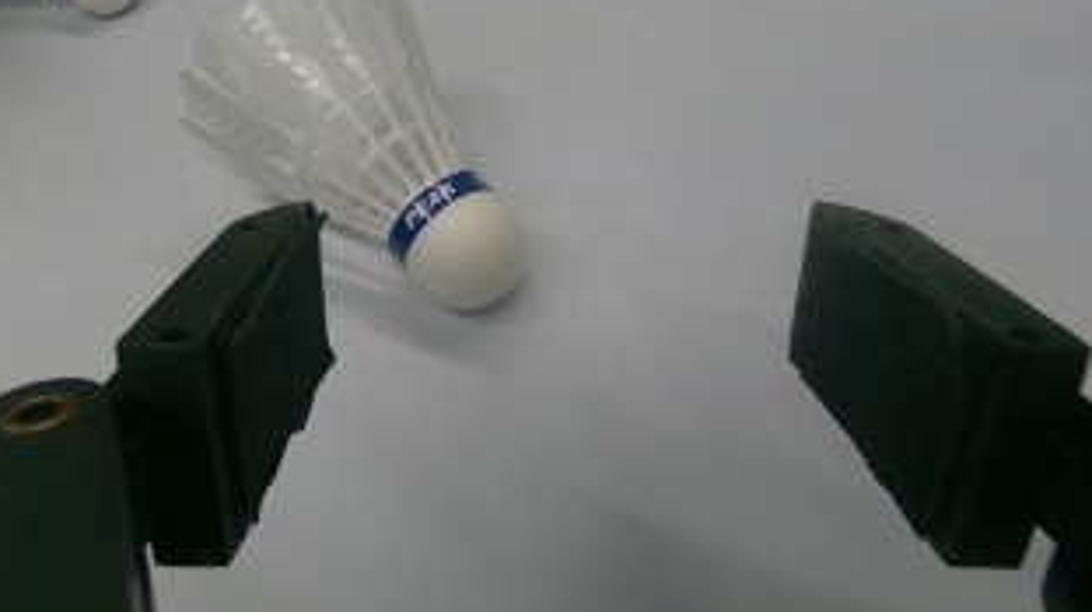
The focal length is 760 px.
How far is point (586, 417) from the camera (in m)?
0.14
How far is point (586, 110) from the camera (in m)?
0.20
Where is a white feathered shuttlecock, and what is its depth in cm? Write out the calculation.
Position in the image: (306, 85)
Edge pixels: (253, 6), (485, 304)
Size in pixels = √((485 - 253)² + (304 - 6)²) = 378 px
Actual size ≈ 8.1 cm
Distance = focal length × actual size / size in pixels = 760 × 8.1 / 378 = 16.3 cm
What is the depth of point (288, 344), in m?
0.08
